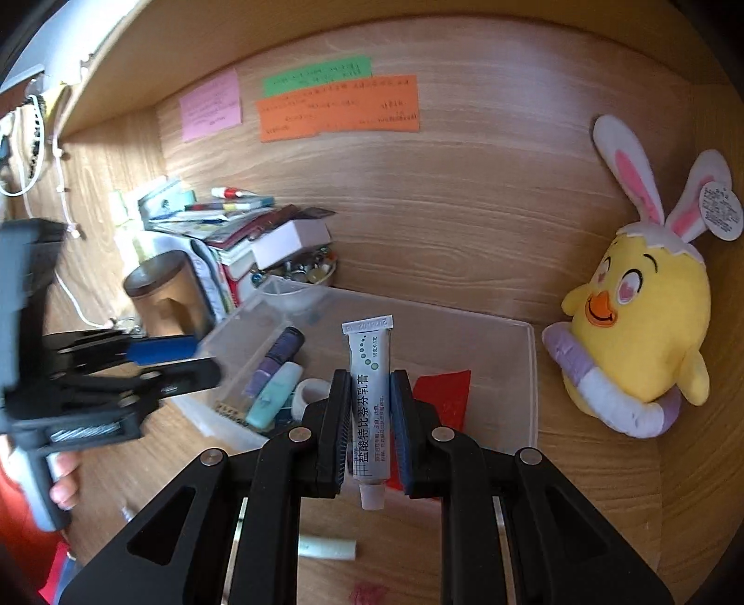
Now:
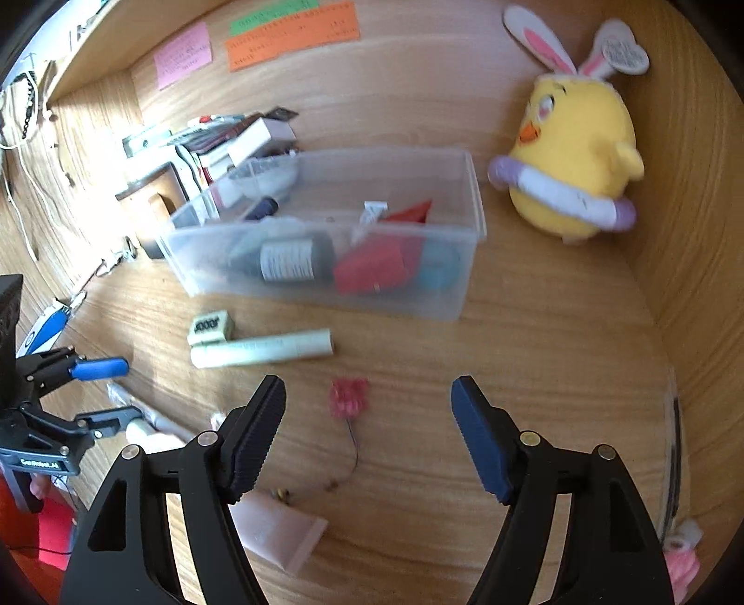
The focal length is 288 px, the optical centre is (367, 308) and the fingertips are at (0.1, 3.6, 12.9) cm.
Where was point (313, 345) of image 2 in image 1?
[338, 554]
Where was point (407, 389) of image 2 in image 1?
[420, 597]
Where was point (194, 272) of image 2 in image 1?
[210, 412]
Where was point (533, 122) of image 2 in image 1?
[610, 299]
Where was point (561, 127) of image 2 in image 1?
[641, 321]
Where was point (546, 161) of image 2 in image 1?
[614, 359]
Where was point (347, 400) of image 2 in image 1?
[365, 601]
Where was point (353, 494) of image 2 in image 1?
out of view
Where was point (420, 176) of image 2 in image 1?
[471, 342]
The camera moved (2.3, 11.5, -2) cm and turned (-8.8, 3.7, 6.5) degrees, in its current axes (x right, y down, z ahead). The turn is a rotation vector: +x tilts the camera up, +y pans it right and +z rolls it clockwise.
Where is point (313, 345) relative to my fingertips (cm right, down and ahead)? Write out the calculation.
Same point in image 1: (338, 554)
Lens distortion: too large to triangulate
Estimated depth: about 17.7 cm
Right of the camera = (x - centre x) * depth / focal length = (313 - 367) * 17.7 / 288 = -3.3 cm
Down from the camera = (y - centre y) * depth / focal length = (345 - 308) * 17.7 / 288 = 2.3 cm
Offset = (right, down, depth) - fingertips = (-3.3, 2.3, 17.7) - (0.1, 3.6, 12.9) = (-3.4, -1.3, 4.8) cm
If I closed now, would that point be between the fingertips? no
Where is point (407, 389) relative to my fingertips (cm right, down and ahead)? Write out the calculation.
Same point in image 1: (420, 597)
Lens distortion: too large to triangulate
Estimated depth: about 16.2 cm
Right of the camera: about 2.3 cm
Down from the camera: about 4.7 cm
Offset = (right, down, depth) - fingertips = (2.3, 4.7, 16.2) - (0.1, 3.6, 12.9) = (2.2, 1.1, 3.3) cm
If I closed now, would that point be between the fingertips? no
